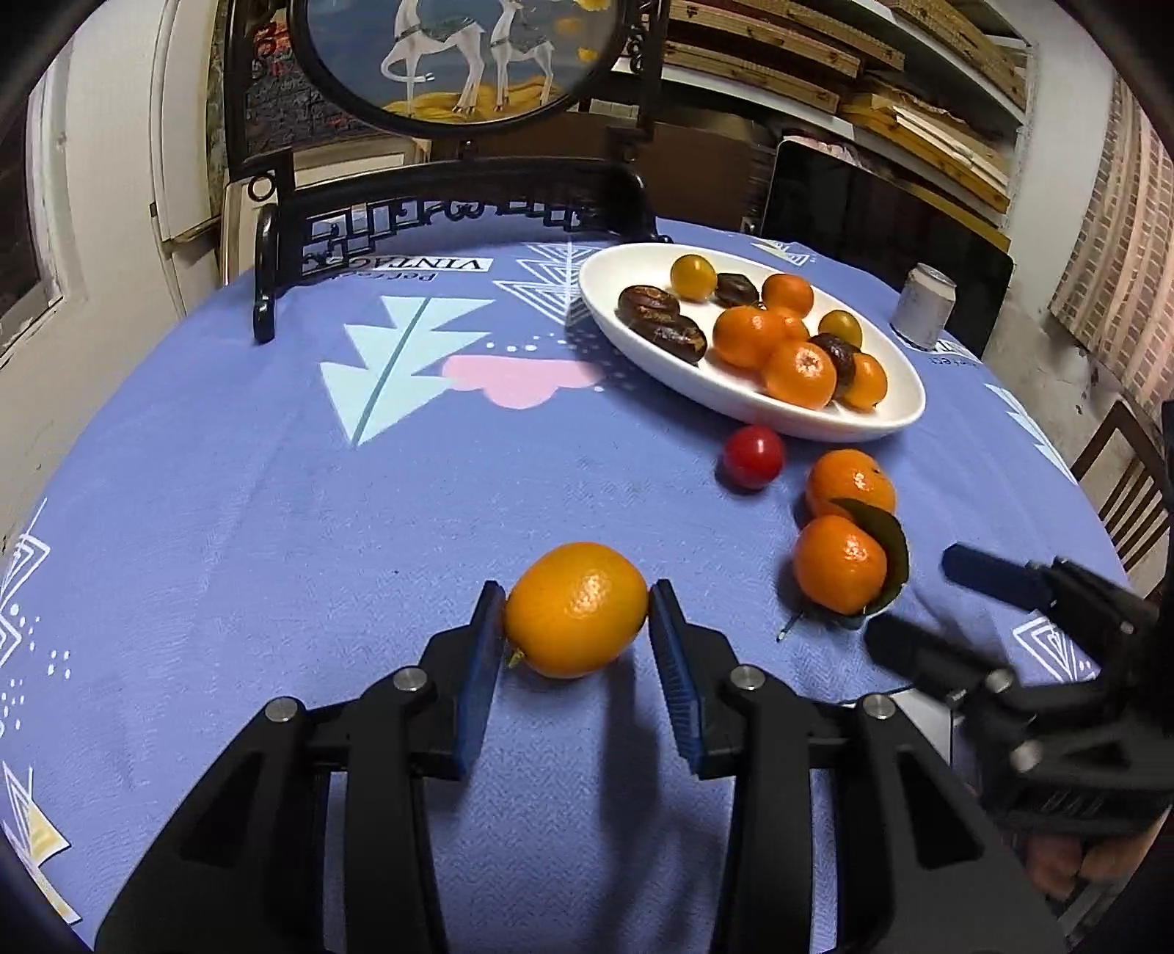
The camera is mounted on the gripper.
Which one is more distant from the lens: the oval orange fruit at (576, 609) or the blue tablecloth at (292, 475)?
the blue tablecloth
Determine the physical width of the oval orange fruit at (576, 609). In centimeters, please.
3.4 centimeters
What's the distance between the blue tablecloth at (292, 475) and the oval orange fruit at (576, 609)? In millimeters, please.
149 millimeters
